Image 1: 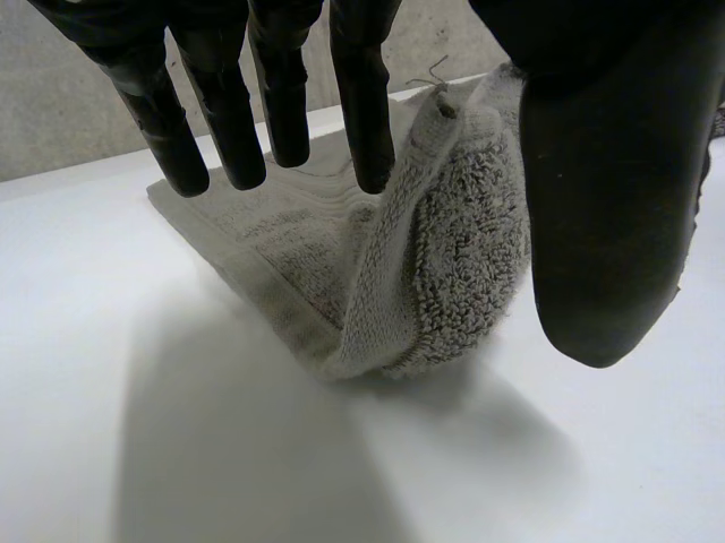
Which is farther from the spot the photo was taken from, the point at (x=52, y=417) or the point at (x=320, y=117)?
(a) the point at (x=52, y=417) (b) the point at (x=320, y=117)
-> b
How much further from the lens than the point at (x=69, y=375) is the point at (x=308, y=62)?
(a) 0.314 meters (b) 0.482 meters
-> b
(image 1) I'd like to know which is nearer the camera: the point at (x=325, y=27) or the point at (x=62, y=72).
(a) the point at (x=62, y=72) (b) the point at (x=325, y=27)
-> a
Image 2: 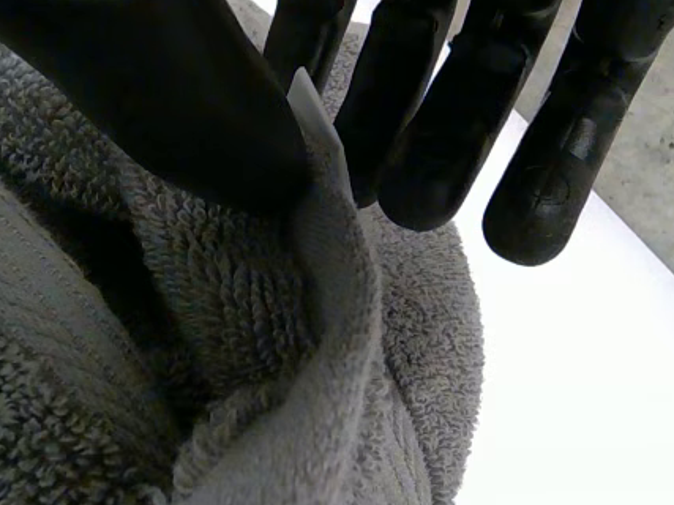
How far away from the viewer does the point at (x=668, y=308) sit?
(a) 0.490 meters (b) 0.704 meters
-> a
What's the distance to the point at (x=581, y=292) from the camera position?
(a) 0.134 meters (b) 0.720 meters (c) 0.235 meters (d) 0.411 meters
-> d
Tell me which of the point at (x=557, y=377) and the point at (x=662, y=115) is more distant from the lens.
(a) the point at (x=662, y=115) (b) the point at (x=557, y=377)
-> a
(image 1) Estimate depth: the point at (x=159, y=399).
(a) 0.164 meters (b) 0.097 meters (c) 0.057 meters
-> a
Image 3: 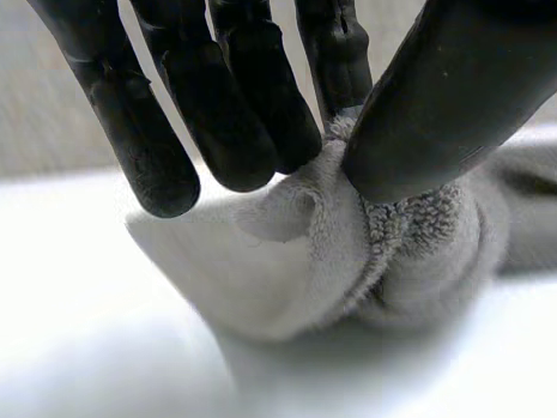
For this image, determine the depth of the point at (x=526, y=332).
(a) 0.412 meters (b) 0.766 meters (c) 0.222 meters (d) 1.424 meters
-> c
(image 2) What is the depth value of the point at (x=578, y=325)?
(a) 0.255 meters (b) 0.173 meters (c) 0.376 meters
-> c
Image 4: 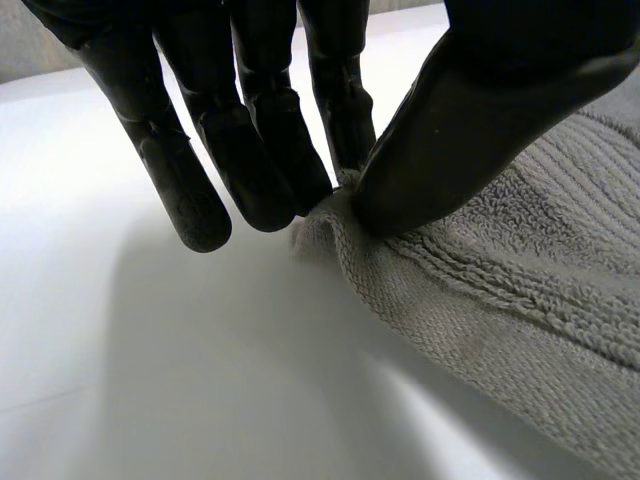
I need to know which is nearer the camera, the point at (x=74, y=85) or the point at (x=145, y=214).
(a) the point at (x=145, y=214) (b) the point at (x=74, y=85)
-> a
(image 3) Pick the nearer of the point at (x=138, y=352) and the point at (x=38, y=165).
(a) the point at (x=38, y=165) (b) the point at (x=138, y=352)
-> b
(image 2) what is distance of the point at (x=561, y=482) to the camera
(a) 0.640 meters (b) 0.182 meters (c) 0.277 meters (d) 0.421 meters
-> c
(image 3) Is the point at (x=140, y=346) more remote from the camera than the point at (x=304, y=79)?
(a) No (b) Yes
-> a
